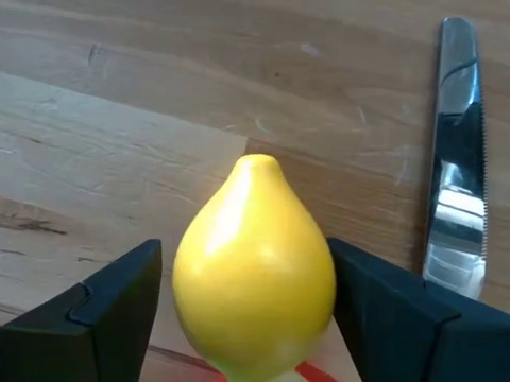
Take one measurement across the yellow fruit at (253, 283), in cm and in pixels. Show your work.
True size: about 4.5 cm
Endpoints: (204, 206), (302, 360)
Apparent size = sqrt((302 - 204)^2 + (360 - 206)^2) = 183 px
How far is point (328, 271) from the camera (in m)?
0.085
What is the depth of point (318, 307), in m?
0.081
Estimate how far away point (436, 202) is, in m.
0.098
